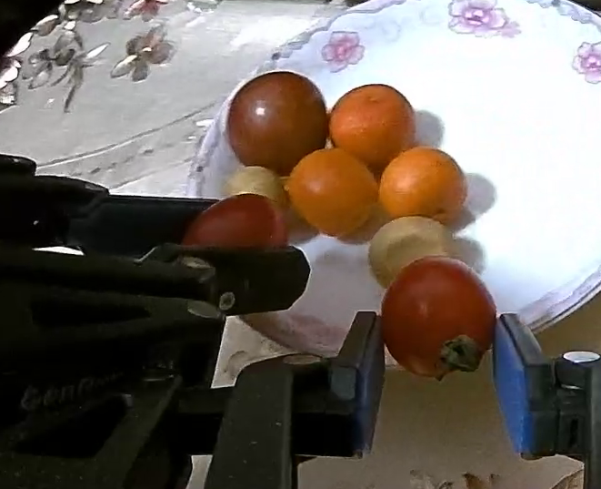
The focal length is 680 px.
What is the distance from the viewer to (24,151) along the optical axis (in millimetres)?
370

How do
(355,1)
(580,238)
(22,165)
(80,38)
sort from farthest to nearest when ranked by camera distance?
(80,38) → (355,1) → (580,238) → (22,165)

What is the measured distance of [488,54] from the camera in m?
0.273

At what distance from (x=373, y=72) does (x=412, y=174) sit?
0.086 m

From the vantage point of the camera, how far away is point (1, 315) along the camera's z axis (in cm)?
10.5

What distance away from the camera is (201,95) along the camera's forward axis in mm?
344

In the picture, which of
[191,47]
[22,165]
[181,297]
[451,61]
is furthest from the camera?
[191,47]

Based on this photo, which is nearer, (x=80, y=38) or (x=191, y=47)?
(x=191, y=47)

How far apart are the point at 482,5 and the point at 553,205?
101mm

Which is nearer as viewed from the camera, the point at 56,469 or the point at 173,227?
the point at 56,469

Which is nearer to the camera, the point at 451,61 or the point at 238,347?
the point at 238,347

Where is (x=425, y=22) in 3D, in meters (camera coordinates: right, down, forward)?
(0.054, -0.099, 0.285)

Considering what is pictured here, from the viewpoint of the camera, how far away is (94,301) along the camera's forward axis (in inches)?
4.70

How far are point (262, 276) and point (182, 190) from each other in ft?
0.459

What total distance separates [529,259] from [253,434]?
0.162 m

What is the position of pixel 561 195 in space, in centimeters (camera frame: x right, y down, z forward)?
(9.2, -1.7, 22.7)

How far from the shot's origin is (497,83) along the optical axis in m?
0.266

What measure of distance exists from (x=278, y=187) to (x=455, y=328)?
0.125m

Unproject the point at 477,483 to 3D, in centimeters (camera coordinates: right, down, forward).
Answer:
(5.1, 7.4, 19.2)

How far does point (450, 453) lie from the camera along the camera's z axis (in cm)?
20.1

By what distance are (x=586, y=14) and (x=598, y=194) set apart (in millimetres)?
78

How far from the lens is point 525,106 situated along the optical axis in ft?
0.837

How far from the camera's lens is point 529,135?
248mm
